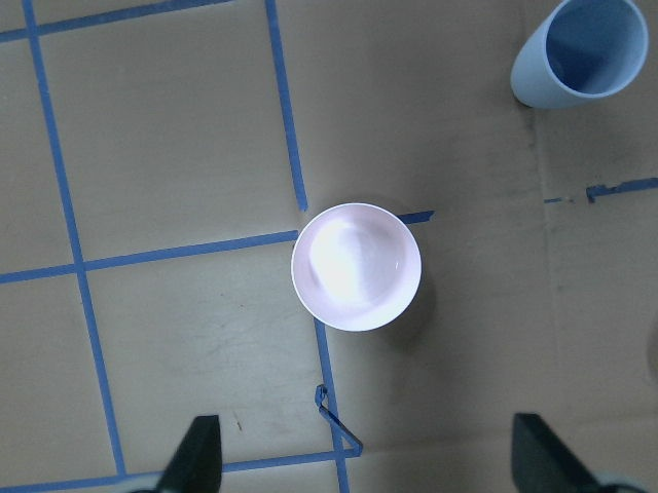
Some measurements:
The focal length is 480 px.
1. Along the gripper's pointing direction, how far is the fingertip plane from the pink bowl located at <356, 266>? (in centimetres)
About 32.0 cm.
